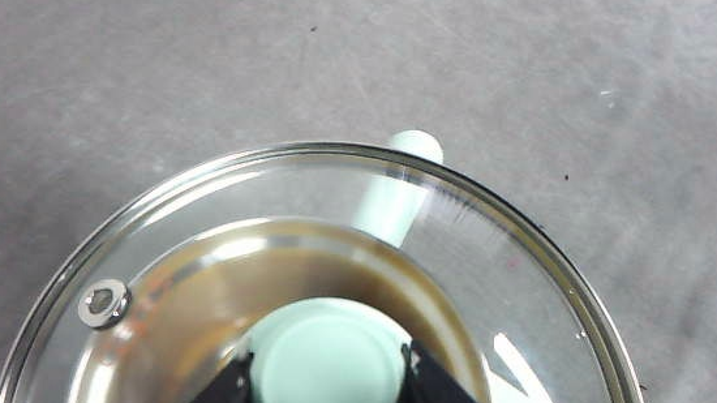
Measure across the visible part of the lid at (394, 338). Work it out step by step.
True size: about 15.4 cm
Edges: (18, 338), (618, 338)
Apparent size = 618 - 18 = 600 px
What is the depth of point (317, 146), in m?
0.183
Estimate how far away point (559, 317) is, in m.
0.162
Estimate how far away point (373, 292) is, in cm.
16.5
